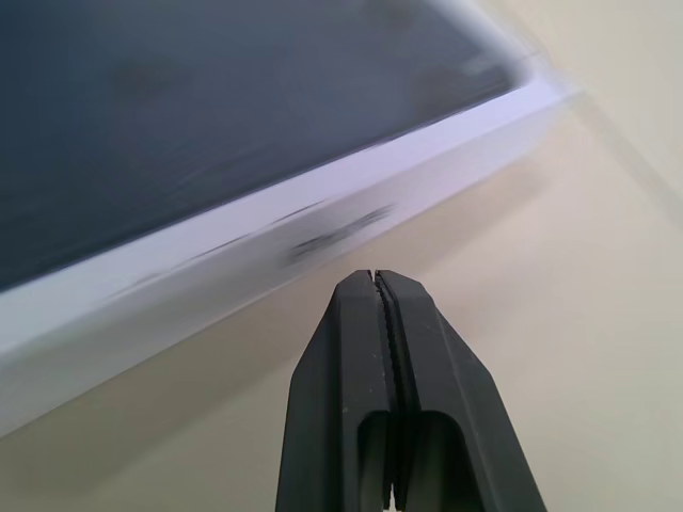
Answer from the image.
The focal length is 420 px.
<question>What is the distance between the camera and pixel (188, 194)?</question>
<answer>approximately 3.5 inches</answer>
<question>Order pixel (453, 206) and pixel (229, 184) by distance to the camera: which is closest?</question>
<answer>pixel (229, 184)</answer>
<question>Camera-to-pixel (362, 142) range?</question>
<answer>approximately 4.2 inches</answer>
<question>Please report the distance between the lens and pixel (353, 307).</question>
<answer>approximately 3.0 inches</answer>
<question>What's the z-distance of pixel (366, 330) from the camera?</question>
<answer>approximately 2.8 inches</answer>
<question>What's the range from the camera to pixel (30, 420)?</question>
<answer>approximately 3.6 inches</answer>
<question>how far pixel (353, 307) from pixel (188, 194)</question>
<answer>approximately 1.7 inches</answer>
